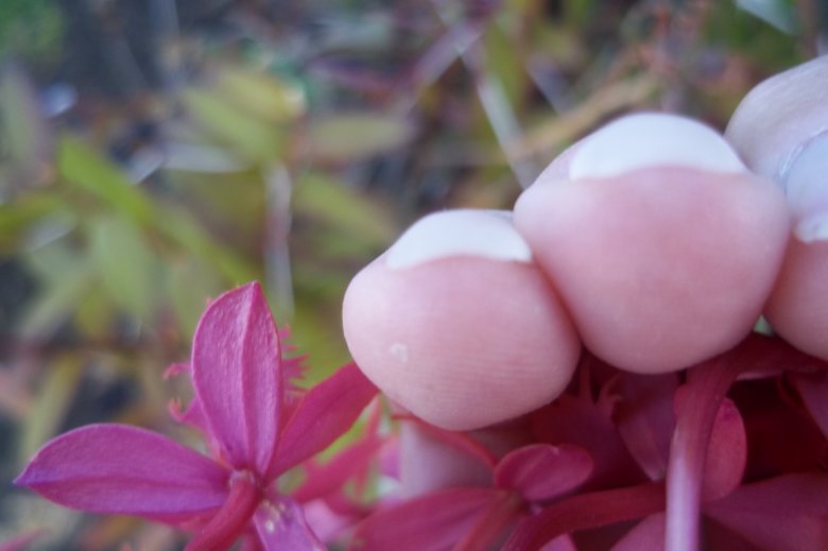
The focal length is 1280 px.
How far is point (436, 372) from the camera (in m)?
0.076
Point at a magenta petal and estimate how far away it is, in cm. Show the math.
Location: (125, 474)
Edges: (30, 463), (225, 486)
Span in the image = √((225 − 30)² + (486 − 463)²) = 196 px
Real span ≈ 1.2 cm
Depth = focal length × real span ÷ span in the image = 1280 × 1.2 ÷ 196 = 7.8 cm
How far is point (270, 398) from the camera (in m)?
0.078
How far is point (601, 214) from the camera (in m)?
0.073
